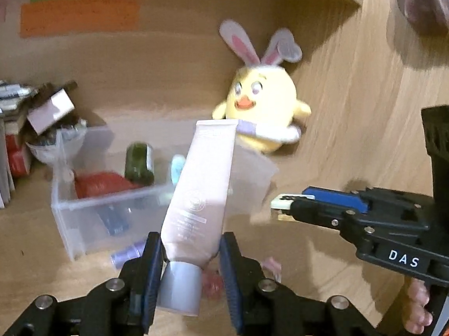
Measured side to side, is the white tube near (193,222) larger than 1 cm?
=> Yes.
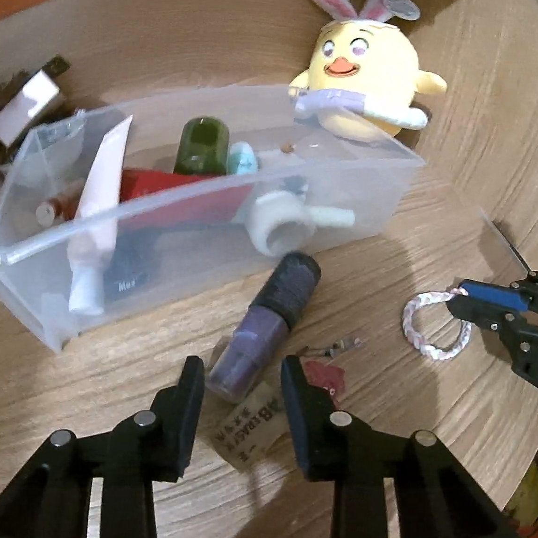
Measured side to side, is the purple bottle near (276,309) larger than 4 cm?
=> No.
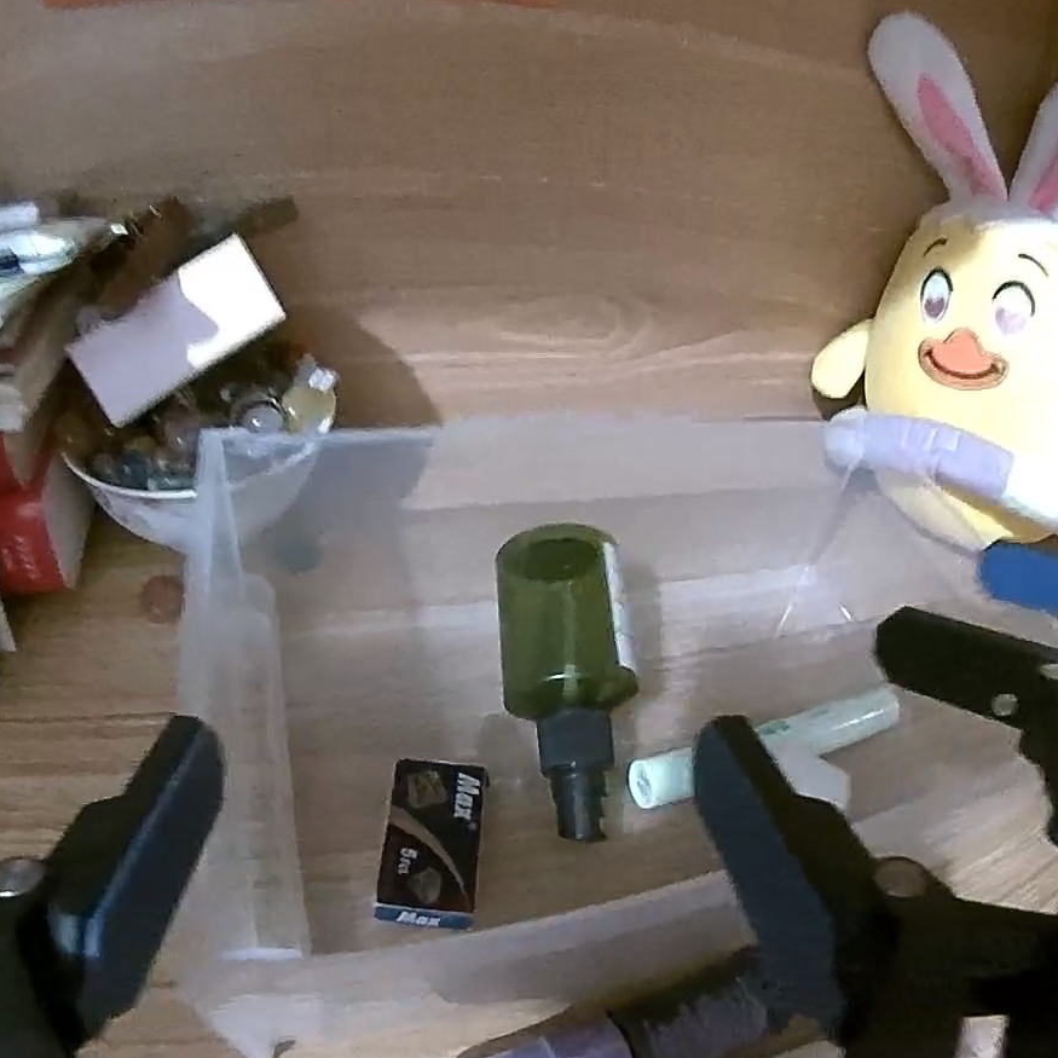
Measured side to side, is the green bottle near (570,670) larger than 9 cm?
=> No.
